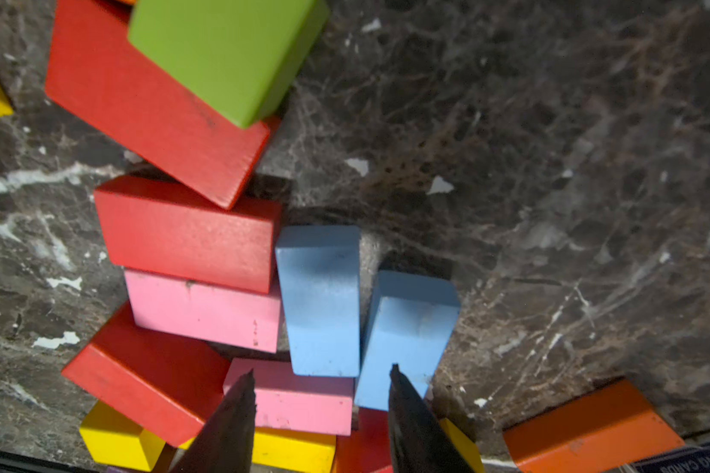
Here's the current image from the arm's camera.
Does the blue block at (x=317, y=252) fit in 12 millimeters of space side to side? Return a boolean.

false

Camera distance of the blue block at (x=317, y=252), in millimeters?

96 millimeters

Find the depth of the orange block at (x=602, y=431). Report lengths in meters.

0.12 meters

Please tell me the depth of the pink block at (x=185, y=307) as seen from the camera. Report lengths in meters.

0.11 meters

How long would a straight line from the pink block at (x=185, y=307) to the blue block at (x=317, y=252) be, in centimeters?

6 centimeters

